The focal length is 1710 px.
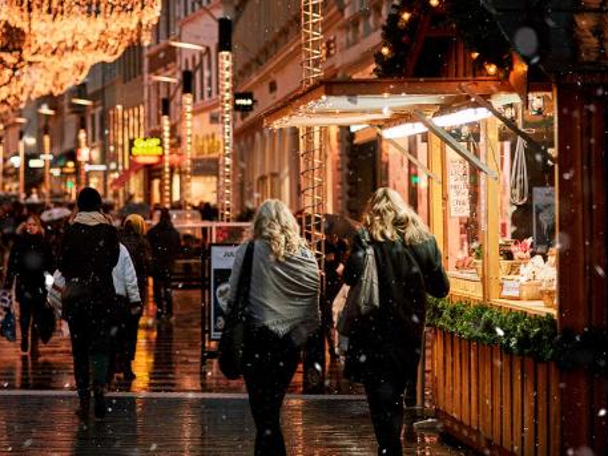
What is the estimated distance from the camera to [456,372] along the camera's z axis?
12300 millimetres

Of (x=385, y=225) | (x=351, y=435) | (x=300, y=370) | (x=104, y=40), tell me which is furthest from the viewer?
(x=104, y=40)

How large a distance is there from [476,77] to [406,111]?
1311 millimetres

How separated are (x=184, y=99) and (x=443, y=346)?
101 ft

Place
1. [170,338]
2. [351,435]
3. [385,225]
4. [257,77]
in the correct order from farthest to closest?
1. [257,77]
2. [170,338]
3. [351,435]
4. [385,225]

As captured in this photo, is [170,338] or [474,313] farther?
[170,338]

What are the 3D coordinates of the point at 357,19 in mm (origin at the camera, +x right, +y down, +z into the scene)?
(1017, -3991, 32636)

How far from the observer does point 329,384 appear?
16.7 metres

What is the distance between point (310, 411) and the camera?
14.4 meters

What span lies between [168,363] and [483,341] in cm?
844

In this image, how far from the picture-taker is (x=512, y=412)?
10.8 meters

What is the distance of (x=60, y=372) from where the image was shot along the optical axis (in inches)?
709

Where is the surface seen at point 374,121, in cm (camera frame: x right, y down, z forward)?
(59, -89, 1429)

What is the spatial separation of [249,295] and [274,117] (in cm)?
364

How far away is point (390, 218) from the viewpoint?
10005 mm

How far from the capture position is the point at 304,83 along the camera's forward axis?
56.9 ft

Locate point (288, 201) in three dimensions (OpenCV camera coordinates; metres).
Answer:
(-0.45, -0.75, 47.90)

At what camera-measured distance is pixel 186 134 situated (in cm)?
4038

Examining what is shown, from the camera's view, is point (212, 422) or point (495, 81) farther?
point (212, 422)

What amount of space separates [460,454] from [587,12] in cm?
341

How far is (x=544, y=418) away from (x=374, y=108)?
116 inches

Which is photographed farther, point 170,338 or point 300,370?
point 170,338

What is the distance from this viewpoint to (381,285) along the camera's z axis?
9880 millimetres
